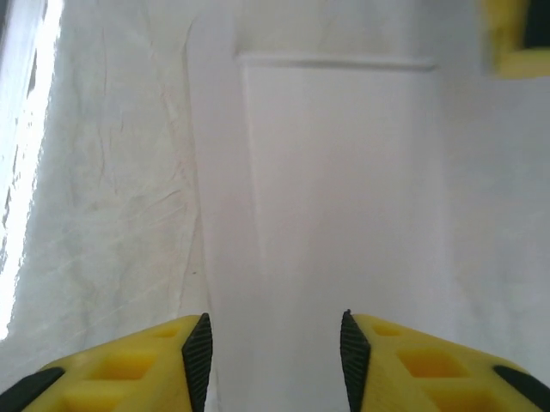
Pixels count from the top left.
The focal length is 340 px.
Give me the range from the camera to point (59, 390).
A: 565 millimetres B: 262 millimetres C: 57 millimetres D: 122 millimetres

C

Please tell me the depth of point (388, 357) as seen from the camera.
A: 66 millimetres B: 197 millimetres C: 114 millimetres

A

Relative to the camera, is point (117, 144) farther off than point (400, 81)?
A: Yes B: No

B

